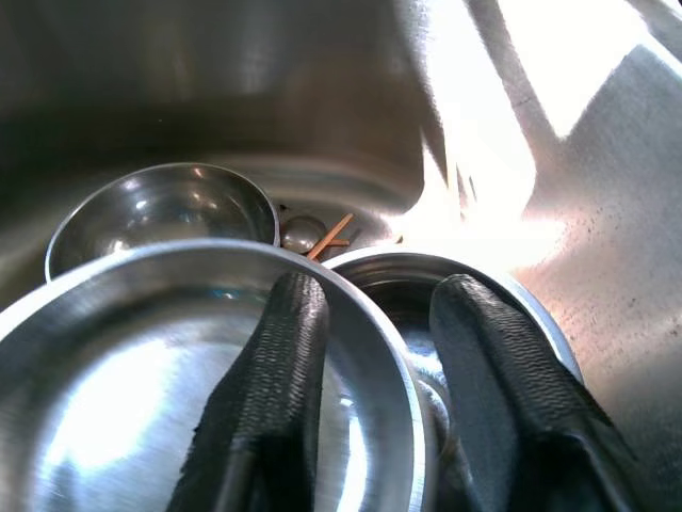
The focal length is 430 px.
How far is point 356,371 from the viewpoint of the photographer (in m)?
0.190

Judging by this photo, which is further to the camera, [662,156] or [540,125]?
[540,125]

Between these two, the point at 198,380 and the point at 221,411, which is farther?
the point at 198,380

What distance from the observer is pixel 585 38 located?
0.210m

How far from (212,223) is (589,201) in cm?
25.2

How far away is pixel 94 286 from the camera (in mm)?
187

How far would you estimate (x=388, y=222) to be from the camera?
1.270ft

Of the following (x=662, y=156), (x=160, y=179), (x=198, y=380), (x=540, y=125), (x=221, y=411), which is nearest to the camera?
(x=221, y=411)

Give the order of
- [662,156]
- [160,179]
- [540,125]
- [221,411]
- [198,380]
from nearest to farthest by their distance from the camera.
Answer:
1. [221,411]
2. [662,156]
3. [198,380]
4. [540,125]
5. [160,179]

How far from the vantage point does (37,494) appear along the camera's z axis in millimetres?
168

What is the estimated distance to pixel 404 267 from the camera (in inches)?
10.76

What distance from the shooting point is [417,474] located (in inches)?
5.94

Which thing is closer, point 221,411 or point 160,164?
point 221,411

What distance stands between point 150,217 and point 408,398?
0.824ft

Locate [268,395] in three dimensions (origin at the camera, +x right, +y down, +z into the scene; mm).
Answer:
(-10, 20, 60)

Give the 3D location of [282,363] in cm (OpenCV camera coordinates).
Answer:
(-0.9, 1.7, 6.5)

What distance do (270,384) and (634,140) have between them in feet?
0.639

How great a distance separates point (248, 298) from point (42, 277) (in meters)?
0.212

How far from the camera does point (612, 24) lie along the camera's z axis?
20.7 centimetres

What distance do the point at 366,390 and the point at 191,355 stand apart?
0.085 metres

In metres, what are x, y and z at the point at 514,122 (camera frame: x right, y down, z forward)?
(0.103, -0.077, 0.257)

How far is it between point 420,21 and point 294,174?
166 millimetres

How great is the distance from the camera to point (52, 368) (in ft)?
0.598
